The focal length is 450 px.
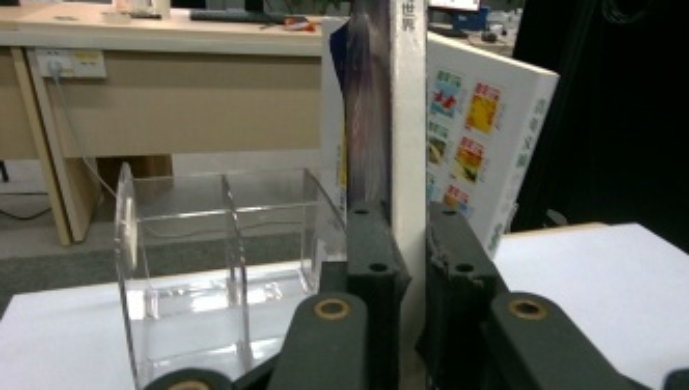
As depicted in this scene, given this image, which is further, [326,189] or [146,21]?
[146,21]

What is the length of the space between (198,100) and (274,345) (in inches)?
49.83

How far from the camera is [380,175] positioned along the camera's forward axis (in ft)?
0.384

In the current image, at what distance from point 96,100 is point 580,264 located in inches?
56.06

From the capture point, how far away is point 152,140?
1.531m

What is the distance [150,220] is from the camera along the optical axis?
39.7cm

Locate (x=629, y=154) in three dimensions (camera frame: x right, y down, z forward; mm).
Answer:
(865, -123, 1323)

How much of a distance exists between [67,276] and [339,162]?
1.394 metres

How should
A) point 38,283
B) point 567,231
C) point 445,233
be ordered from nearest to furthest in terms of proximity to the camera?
point 445,233, point 567,231, point 38,283

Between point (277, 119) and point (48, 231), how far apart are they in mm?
932

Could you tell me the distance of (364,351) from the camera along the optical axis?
0.062 m

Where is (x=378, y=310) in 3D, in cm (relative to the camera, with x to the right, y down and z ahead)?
(0.6, 2.0, 7.9)

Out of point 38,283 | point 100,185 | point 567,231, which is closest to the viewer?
point 567,231

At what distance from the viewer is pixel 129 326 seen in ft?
0.990

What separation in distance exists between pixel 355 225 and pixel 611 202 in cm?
156.0

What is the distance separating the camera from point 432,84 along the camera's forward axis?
314 millimetres

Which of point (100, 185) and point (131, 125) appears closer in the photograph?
point (131, 125)

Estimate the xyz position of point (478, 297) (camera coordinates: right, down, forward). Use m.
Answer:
(0.023, 0.018, 0.077)

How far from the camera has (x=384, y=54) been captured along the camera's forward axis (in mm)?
107

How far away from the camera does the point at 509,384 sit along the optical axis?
6.3cm

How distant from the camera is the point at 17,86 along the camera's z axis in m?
1.340

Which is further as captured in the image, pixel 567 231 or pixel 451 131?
pixel 567 231

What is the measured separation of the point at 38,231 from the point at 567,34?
6.381 feet
